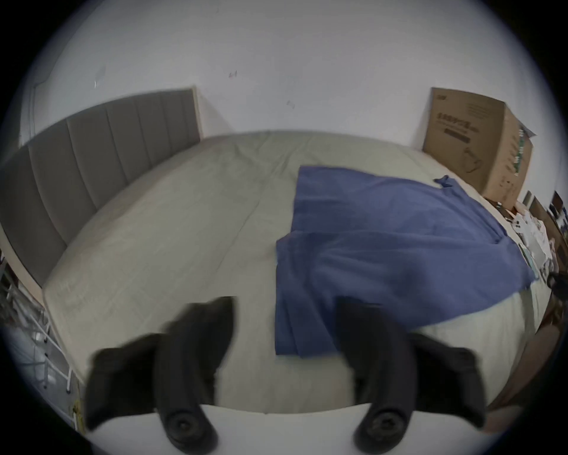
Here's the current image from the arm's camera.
depth check: the spot at <288, 359> beyond the spot at <199, 150>?
No.
Where along the depth axis is the spot at <167, 226>, counting from the camera?
Approximately 9.4 inches.
Has the spot at <417, 135> got more than 20 inches of space between it and the camera?
Yes.
The spot at <288, 359> from the spot at <350, 274>, distance?
Approximately 4.0 inches.
the depth at the spot at <290, 147>?
Approximately 22.1 inches.
dist the spot at <199, 150> to the spot at <290, 147>?
Approximately 16.3 inches.
quick q: the spot at <350, 274> under 4 inches from the cam?
No.
